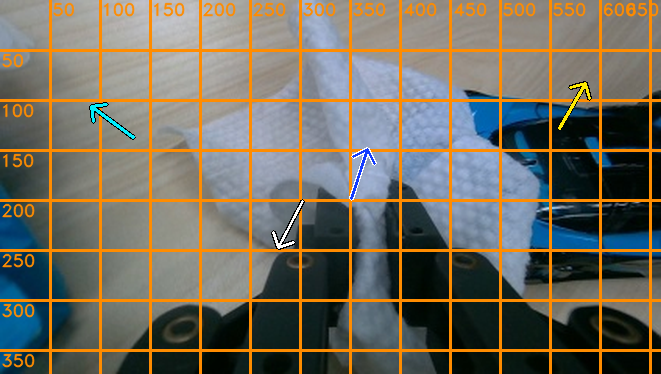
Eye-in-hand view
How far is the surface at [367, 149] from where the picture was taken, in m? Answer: 0.097 m
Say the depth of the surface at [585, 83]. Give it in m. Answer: 0.183 m
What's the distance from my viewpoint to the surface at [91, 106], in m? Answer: 0.123 m
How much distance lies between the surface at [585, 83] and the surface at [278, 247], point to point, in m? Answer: 0.193 m
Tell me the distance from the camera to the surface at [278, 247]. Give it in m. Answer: 0.093 m
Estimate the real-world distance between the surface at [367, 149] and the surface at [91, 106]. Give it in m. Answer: 0.103 m
